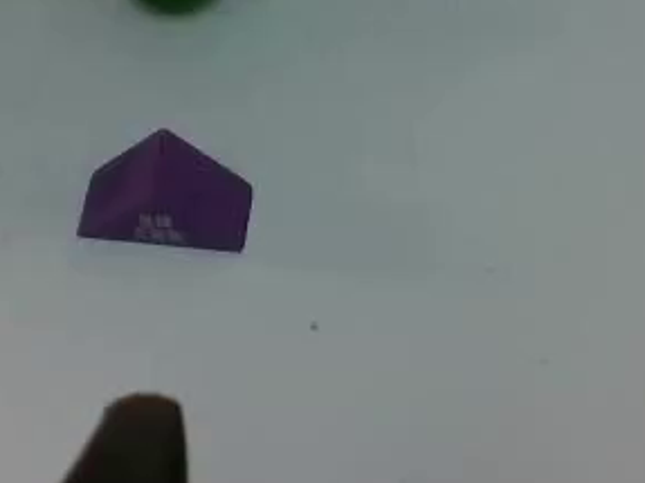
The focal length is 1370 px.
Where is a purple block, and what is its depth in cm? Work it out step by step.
Pixel: (160, 194)
Opposite edges: (90, 180), (251, 197)
Size in the image = sqrt((251 - 90)^2 + (197 - 180)^2) = 162 px
True size: about 5.7 cm
Distance from the camera = focal length * true size / size in the image = 1370 * 5.7 / 162 = 48.2 cm
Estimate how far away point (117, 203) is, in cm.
46.2
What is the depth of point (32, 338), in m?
0.45
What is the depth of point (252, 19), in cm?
53.8
